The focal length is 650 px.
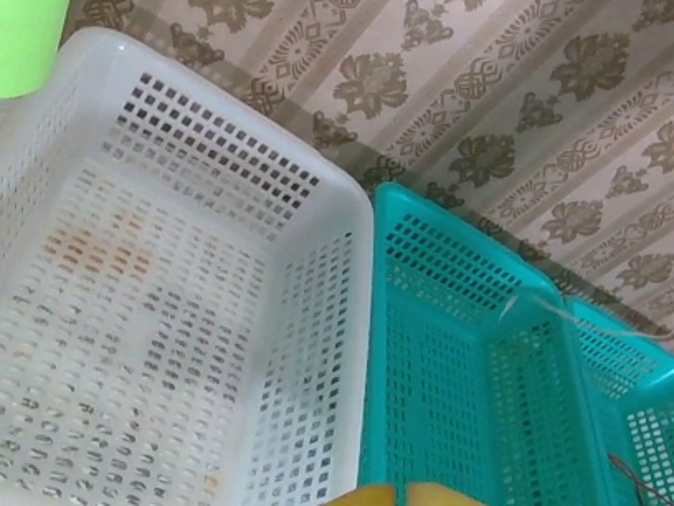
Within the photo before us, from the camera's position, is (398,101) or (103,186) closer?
(103,186)

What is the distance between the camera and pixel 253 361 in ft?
1.726

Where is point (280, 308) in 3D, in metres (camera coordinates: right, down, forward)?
(-0.048, 0.048, 0.558)

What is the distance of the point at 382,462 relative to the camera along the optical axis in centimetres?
41.8

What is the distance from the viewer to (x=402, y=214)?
62.5cm

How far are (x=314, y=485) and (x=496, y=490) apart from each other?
0.918 ft

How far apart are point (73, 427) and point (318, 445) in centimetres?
15.6

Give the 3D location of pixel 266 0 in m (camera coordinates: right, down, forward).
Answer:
(-0.055, -0.201, 0.530)

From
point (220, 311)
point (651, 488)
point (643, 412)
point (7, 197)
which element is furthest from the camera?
point (643, 412)

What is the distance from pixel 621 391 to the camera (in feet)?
2.697

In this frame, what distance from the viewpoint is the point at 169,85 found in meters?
0.516

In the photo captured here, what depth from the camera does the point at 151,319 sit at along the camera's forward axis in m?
0.494

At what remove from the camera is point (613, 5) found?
516mm

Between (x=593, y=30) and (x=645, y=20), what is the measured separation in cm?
4.2

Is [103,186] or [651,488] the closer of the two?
[103,186]

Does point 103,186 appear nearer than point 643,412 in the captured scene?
Yes

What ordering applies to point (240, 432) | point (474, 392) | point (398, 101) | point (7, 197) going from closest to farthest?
point (7, 197) → point (240, 432) → point (398, 101) → point (474, 392)

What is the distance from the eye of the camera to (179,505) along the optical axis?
0.428m

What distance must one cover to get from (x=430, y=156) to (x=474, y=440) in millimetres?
289

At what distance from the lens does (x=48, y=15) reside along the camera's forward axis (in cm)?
30.1

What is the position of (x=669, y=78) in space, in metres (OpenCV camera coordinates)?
(0.300, -0.158, 0.562)

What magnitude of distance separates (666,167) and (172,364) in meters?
0.514

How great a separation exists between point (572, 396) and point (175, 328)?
37.9cm
